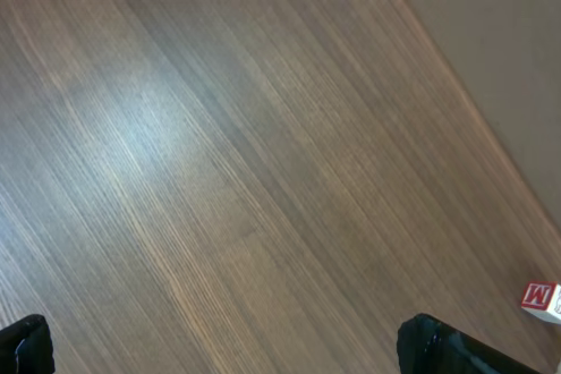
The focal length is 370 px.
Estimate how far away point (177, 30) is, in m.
0.38
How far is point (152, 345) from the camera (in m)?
0.33
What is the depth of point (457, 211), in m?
0.38
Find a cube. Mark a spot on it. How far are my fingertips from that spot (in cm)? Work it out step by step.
Where the fingertips would meet: at (227, 335), depth ~ 9.5 cm
Cube: at (550, 300), depth ~ 34.9 cm
Forward = object depth - fingertip depth = 34.9 - 9.5 = 25.4 cm
Right of the fingertips ~ 30.7 cm
Down from the fingertips ~ 5.8 cm
Distance = sqrt(forward**2 + right**2 + down**2) = sqrt(25.4**2 + 30.7**2 + 5.8**2) = 40.3 cm
